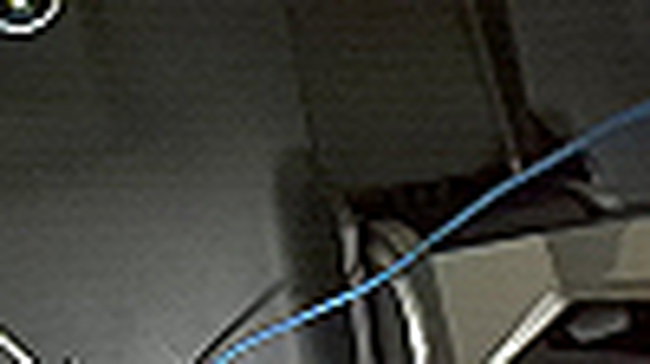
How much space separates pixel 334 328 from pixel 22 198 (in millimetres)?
209

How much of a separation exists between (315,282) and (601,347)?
176mm

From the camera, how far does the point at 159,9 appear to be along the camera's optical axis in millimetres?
381

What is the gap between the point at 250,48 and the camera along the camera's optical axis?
0.398 metres

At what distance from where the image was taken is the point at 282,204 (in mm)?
395

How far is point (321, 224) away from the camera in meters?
0.396

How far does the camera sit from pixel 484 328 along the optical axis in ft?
1.055

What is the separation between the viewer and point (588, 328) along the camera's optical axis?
297mm

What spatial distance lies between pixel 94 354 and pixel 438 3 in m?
0.372

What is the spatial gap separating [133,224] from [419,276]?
0.180 metres

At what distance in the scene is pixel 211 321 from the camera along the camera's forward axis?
1.239ft

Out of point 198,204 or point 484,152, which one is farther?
point 484,152

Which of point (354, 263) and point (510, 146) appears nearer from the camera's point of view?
point (354, 263)

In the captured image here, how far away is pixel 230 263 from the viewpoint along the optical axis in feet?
1.260

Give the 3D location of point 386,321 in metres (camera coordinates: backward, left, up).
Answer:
(-0.354, -0.036, -0.083)

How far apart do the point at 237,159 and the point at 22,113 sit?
134mm

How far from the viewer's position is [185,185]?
1.250ft

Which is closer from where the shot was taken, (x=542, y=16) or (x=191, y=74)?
(x=191, y=74)

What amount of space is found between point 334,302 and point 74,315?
15.9cm

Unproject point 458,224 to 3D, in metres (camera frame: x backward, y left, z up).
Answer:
(-0.337, -0.075, -0.024)

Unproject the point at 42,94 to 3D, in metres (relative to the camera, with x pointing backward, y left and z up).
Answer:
(-0.356, 0.174, 0.054)
